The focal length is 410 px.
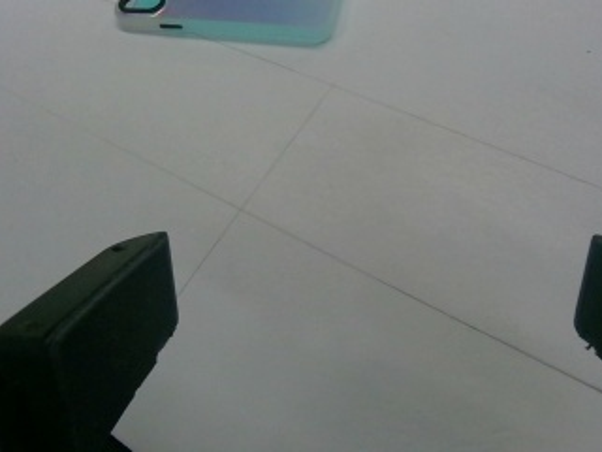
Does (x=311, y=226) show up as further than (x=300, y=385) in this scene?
Yes

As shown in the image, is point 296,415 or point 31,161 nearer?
point 296,415

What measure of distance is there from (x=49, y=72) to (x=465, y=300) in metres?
0.28

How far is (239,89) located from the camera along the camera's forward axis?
245 millimetres

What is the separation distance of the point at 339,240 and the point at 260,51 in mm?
138

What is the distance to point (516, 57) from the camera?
9.02 inches

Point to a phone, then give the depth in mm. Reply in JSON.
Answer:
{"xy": [232, 21], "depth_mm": 258}

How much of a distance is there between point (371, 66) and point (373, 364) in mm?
168

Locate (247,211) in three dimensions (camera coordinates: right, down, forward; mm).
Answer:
(-26, -7, 208)

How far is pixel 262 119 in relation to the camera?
0.23 meters

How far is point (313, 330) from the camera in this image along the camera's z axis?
17.8cm

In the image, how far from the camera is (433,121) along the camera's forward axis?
21.7cm

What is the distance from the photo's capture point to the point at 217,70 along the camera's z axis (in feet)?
0.83

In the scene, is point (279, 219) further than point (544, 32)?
No

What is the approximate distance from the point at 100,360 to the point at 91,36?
11.04 inches

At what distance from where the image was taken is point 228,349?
0.18 meters

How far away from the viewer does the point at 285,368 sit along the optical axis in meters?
0.17

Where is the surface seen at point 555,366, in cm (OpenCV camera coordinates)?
(10.4, 5.7, 15.7)
